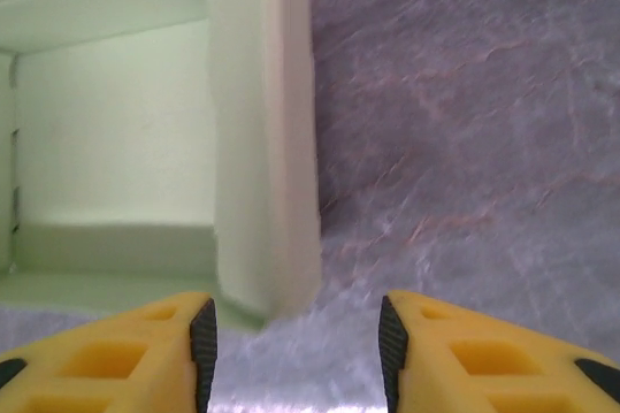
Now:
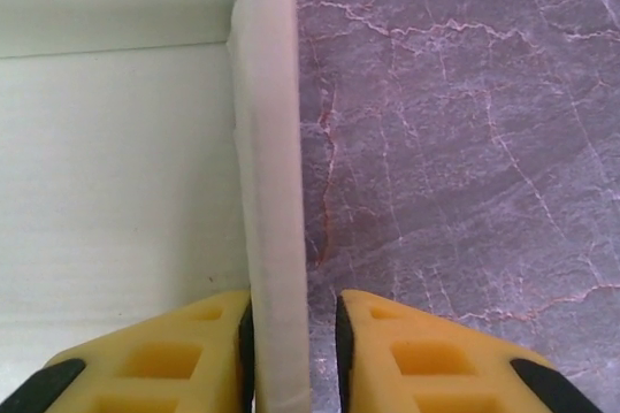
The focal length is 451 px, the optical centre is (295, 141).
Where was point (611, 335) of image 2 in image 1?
[513, 80]
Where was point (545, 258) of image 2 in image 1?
[453, 33]
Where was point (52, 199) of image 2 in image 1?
[162, 39]
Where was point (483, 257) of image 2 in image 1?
[410, 38]
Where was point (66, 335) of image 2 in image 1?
[170, 114]
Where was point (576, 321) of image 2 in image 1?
[485, 73]
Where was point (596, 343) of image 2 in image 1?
[503, 87]
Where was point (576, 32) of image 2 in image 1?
out of view
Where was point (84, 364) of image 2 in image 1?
on the gripper
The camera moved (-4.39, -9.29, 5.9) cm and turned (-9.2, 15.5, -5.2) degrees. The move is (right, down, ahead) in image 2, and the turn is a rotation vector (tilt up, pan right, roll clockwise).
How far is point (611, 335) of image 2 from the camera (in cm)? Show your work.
Match in image 1: (513, 80)
Lens distortion: small
With the camera's turn undone = (513, 80) rotated by (9.2, -15.5, 5.2) degrees = (388, 26)
Disparity in y = 26 - 335 = -309 px
Pixels from centre = 26 - 141 = -115 px
Depth = (focal length × move down - pixels from centre × move ahead) / disparity = (451 × (-9.29) - (-115) × 5.9) / (-309) = (-4189.79 - (-678.5)) / (-309) = -3511.29 / (-309) = 11.4 cm
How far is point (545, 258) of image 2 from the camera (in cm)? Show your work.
Match in image 1: (453, 33)
Lens distortion: small
With the camera's turn undone = (453, 33) rotated by (9.2, -15.5, 5.2) degrees = (341, -29)
Disparity in y = -29 - 258 = -287 px
Pixels from centre = -29 - 141 = -170 px
Depth = (focal length × move down - pixels from centre × move ahead) / disparity = (451 × (-9.29) - (-170) × 5.9) / (-287) = (-4189.79 - (-1003)) / (-287) = -3186.79 / (-287) = 11.1 cm
